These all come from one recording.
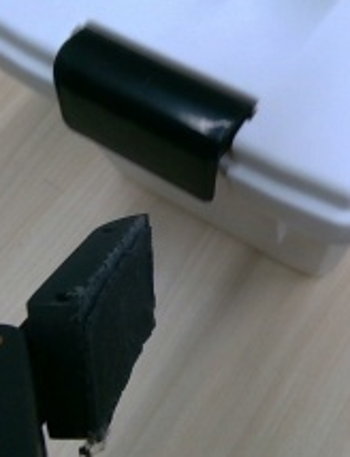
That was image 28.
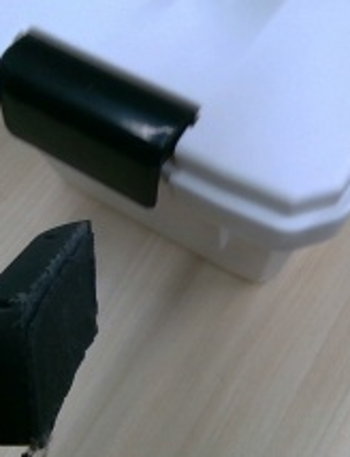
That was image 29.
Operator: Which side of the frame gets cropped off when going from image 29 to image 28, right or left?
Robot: right
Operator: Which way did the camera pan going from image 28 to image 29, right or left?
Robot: right
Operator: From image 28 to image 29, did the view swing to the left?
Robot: no
